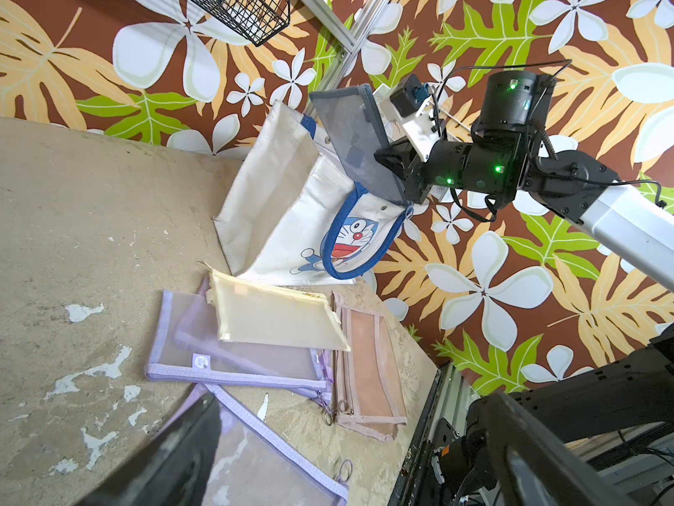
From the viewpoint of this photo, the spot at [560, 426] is 344 millimeters away.
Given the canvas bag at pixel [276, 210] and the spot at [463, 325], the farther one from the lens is the spot at [463, 325].
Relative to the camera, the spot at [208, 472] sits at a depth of 91 millimeters.
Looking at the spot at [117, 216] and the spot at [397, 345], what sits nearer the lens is the spot at [117, 216].
